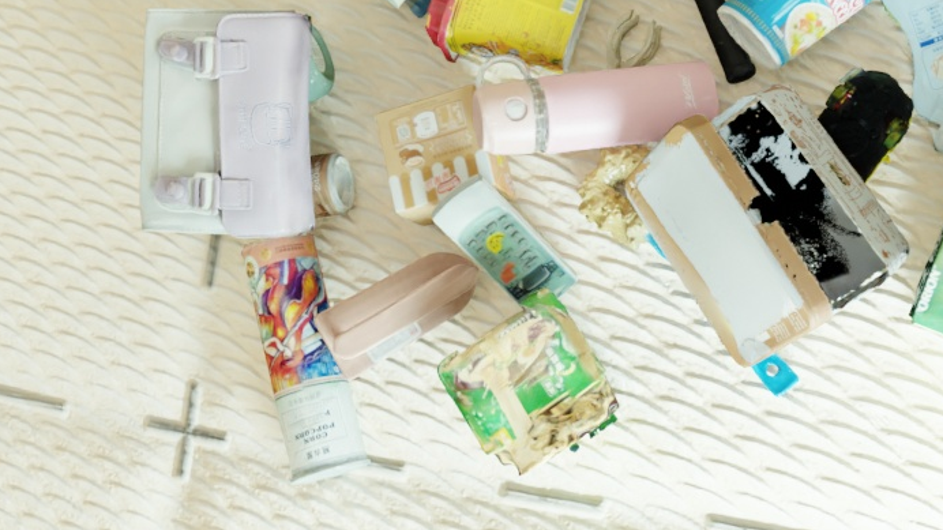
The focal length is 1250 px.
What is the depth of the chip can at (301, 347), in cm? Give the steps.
Edges: (274, 239), (330, 475)
Physical span across the view ≈ 21.7 cm
Apparent span = √((330 - 274)² + (475 - 239)²) = 243 px
Depth = focal length × physical span / apparent span = 1250 × 21.7 / 243 = 111.6 cm
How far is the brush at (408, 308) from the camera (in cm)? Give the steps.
Edges: (329, 351), (475, 265)
Physical span across the view ≈ 14.7 cm
Apparent span = √((475 - 329)² + (351 - 265)²) = 169 px
Depth = focal length × physical span / apparent span = 1250 × 14.7 / 169 = 108.7 cm
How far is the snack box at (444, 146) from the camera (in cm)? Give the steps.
Edges: (390, 195), (506, 159)
Physical span across the view ≈ 10.8 cm
Apparent span = √((506 - 390)² + (195 - 159)²) = 121 px
Depth = focal length × physical span / apparent span = 1250 × 10.8 / 121 = 111.6 cm
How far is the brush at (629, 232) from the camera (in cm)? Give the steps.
Edges: (616, 147), (777, 394)
Physical span across the view ≈ 24.7 cm
Apparent span = √((777 - 616)² + (394 - 147)²) = 295 px
Depth = focal length × physical span / apparent span = 1250 × 24.7 / 295 = 104.7 cm
